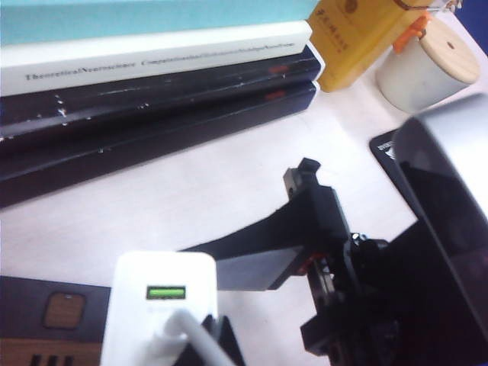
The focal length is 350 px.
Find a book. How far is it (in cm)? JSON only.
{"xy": [153, 57], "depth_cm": 21.3}
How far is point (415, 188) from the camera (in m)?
0.10
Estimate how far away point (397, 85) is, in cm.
41.4
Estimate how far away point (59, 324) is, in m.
0.16
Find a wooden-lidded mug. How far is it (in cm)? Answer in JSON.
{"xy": [427, 64], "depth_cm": 37.8}
